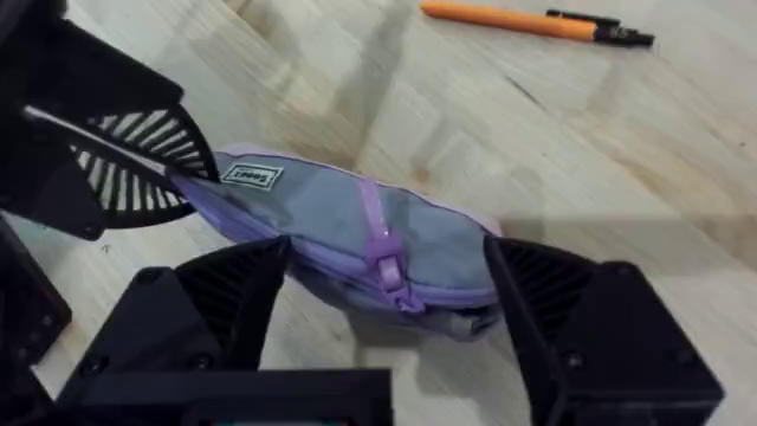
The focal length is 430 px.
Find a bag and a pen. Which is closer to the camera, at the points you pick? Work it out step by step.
Bag: pixel (390, 262), depth ≈ 19.2 cm
Pen: pixel (561, 24), depth ≈ 27.0 cm
Comparison: 19.2 < 27.0
Closer: bag
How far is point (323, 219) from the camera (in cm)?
22.4
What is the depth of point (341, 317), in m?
0.312
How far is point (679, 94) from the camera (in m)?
0.259
